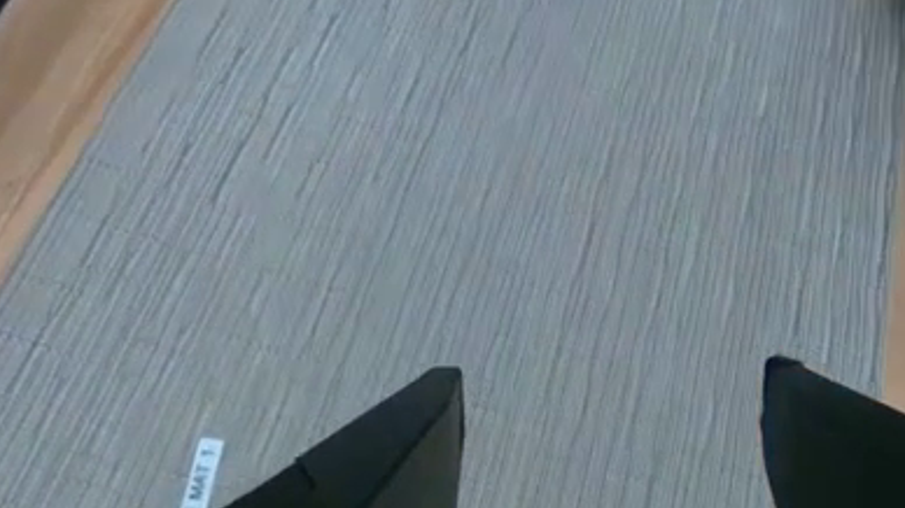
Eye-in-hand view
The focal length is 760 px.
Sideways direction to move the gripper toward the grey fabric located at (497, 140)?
left
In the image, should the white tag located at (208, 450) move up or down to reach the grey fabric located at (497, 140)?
up
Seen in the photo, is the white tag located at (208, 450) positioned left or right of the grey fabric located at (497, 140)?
left
